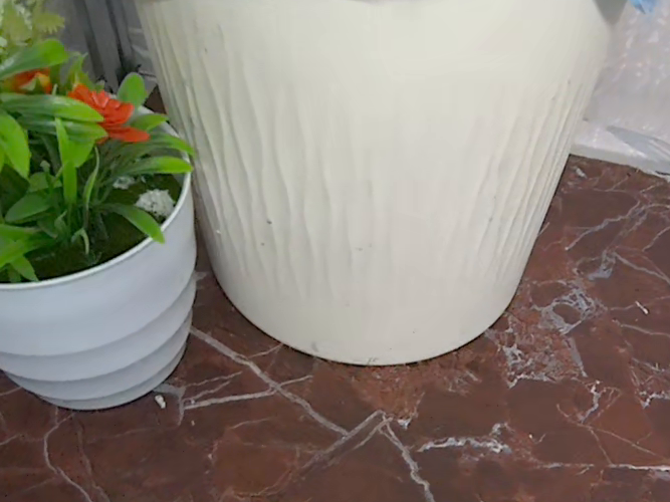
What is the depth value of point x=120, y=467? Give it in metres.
0.381

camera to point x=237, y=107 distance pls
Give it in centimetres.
31.7

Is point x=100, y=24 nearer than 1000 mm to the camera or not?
yes

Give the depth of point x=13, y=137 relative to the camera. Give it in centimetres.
26.8

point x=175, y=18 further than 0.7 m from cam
no

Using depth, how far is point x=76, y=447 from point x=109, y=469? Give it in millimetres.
23

